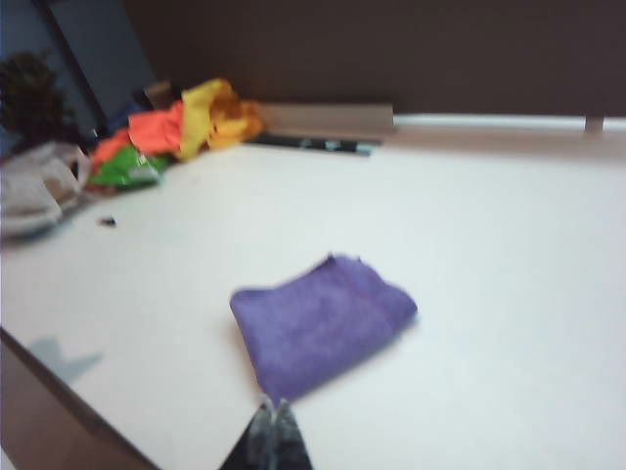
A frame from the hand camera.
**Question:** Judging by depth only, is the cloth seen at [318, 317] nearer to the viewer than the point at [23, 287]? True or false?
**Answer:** True

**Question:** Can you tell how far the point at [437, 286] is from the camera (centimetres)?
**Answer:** 48 centimetres or so.

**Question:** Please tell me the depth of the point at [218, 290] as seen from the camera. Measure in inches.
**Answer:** The depth is 22 inches.

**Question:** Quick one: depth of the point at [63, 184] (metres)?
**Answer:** The depth is 0.86 metres.

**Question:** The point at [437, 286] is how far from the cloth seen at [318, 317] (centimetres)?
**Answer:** About 13 centimetres apart.

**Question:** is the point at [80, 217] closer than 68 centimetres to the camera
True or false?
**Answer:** False

